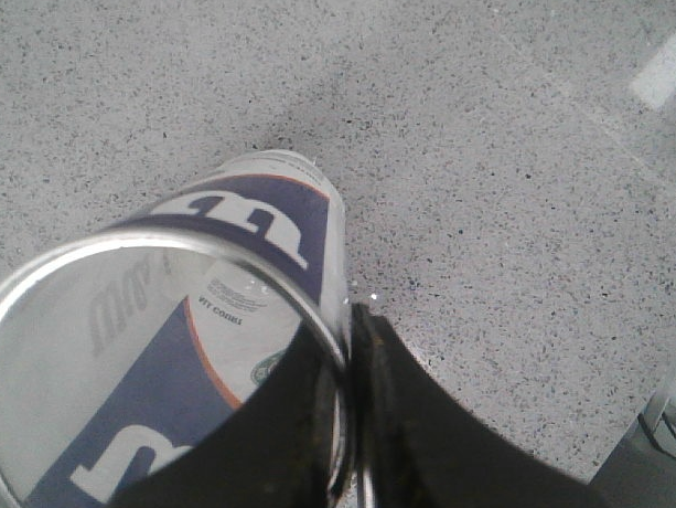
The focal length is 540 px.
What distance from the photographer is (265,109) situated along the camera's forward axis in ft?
1.072

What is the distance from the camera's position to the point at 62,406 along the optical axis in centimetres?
13.1

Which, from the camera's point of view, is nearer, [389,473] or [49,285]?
[389,473]

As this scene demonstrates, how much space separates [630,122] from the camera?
0.350 m

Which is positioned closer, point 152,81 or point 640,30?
point 152,81

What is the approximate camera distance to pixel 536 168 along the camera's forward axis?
0.339 m

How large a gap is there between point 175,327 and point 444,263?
197 millimetres

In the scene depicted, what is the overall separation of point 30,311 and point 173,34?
0.260m

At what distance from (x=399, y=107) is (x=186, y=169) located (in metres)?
0.136

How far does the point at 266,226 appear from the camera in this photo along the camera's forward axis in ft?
0.392

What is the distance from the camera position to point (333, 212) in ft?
0.795

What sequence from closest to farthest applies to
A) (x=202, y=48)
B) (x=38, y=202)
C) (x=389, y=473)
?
(x=389, y=473) < (x=38, y=202) < (x=202, y=48)

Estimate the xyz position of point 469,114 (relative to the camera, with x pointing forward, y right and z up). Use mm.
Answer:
(340, 83, 88)

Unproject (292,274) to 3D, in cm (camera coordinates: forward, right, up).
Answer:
(10.5, -0.9, -0.4)

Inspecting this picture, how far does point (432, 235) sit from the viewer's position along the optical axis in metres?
0.325

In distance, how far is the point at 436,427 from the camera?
0.243ft

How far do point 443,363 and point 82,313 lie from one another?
0.225 metres

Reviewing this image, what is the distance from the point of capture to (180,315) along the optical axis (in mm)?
165

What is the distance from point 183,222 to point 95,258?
0.037 m

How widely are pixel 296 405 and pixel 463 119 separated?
0.960ft

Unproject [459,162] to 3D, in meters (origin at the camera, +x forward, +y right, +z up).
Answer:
(0.334, 0.075, 0.057)

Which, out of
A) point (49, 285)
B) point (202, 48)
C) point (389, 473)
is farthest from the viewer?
point (202, 48)
